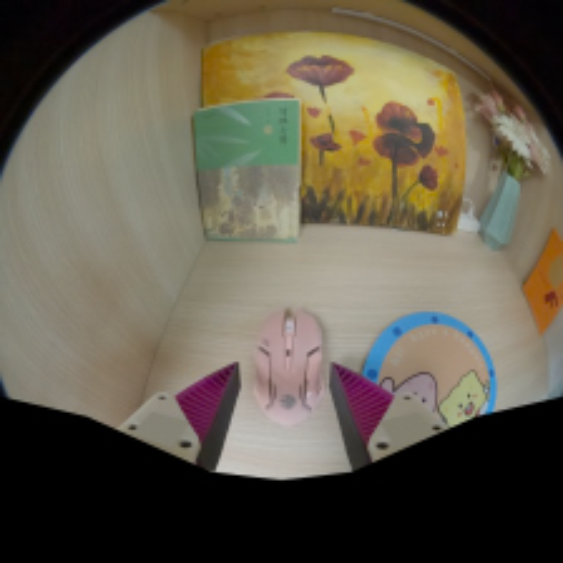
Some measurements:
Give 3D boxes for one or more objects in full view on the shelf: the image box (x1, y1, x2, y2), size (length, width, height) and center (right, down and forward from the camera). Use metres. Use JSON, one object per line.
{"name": "pink computer mouse", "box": [254, 309, 324, 427], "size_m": [0.113, 0.063, 0.039], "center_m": [0.008, 0.082, 0.201]}

